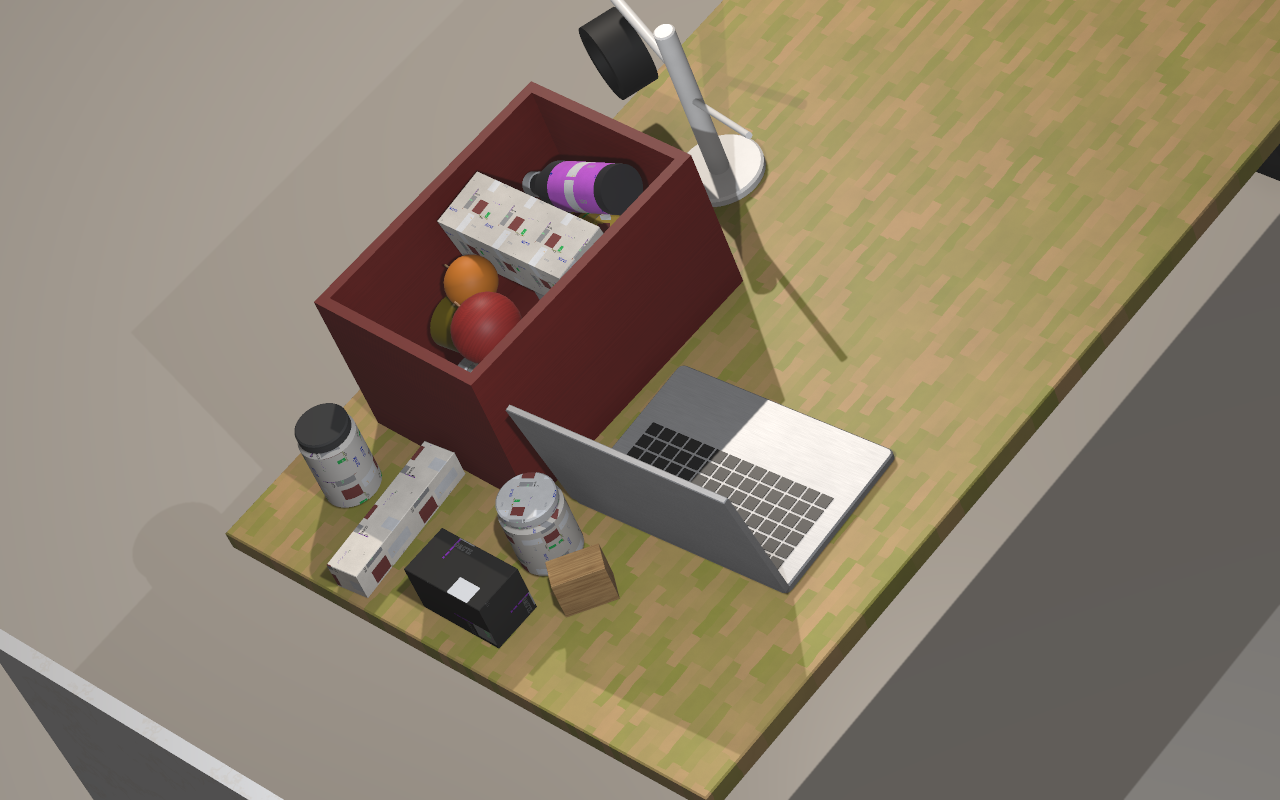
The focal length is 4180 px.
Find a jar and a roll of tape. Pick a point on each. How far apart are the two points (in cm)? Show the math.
Jar: pixel (337, 455), depth ≈ 476.3 cm
Roll of tape: pixel (618, 53), depth ≈ 496.4 cm
Gap across the image ≈ 57.2 cm
Depth gap = 496.4 - 476.3 = 20.1 cm
Distance = sqrt(gap across the image^2 + depth gap^2) = sqrt(57.2^2 + 20.1^2) = 60.6 cm
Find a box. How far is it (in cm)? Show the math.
Pixel: (396, 519)
Opposite edges: (342, 587), (449, 451)
Span in the image = sqrt((449 - 342)^2 + (587 - 451)^2) = 173 px
Physical span ≈ 20.1 cm
Depth = focal length * physical span / span in the image = 4180 * 20.1 / 173 = 485.7 cm
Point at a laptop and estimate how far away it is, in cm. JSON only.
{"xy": [729, 455], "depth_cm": 470.0}
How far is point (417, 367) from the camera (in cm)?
467.2
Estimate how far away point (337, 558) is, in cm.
473.5
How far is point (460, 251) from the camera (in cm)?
485.2
